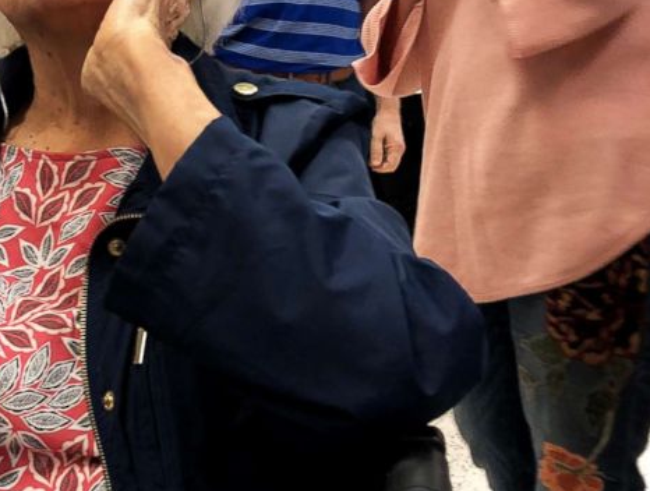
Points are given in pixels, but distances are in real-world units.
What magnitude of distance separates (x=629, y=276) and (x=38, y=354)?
74 centimetres

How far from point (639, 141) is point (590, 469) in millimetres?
434

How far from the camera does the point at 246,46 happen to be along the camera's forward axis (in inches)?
79.4

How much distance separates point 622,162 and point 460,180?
213mm

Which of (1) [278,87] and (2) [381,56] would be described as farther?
(2) [381,56]

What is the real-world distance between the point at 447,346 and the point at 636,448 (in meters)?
0.64

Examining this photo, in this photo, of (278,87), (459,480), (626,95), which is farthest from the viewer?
(459,480)

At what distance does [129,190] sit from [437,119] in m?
0.57

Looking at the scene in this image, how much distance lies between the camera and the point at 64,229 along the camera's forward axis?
984 mm

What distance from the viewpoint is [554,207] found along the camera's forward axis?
1.24m

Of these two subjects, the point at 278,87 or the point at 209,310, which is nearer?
the point at 209,310

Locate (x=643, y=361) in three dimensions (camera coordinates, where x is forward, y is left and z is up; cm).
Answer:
(128, -40, -14)

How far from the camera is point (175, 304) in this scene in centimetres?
76

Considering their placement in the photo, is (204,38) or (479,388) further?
(479,388)

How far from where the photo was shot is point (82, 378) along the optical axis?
92cm

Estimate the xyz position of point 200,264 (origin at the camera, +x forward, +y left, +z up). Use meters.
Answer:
(0.75, 0.10, -0.01)

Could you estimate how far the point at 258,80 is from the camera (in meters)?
1.05

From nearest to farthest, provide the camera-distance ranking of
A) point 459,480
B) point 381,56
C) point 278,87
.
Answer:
point 278,87
point 381,56
point 459,480

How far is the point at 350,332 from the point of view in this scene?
0.75m

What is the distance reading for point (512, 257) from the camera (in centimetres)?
128

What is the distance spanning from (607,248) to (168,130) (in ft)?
2.10

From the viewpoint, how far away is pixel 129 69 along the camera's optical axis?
2.68 ft

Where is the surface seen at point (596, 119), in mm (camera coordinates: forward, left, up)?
(1213, -330, 158)
